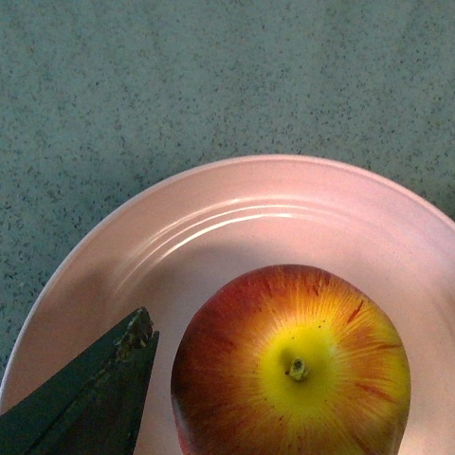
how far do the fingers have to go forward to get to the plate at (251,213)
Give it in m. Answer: ~0.084 m
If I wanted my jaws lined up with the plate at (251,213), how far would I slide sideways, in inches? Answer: 0.7 in to the left
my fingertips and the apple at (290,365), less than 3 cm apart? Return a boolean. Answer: True
